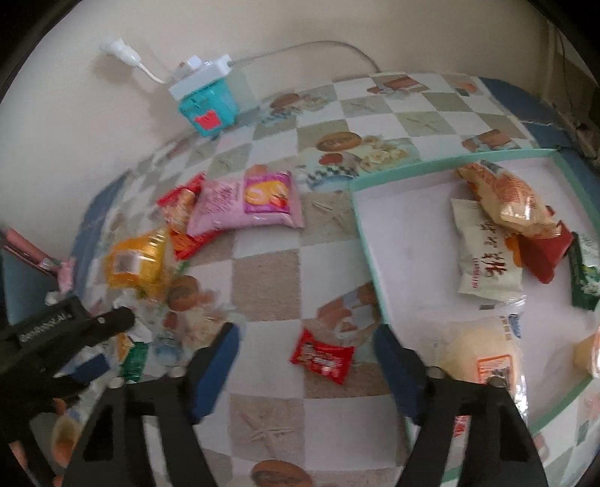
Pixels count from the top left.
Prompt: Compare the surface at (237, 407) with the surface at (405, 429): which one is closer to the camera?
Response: surface at (405, 429)

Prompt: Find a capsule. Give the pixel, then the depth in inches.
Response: not found

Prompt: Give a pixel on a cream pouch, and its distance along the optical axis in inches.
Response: (484, 259), 5 inches

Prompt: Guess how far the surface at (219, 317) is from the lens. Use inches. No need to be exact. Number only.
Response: 7

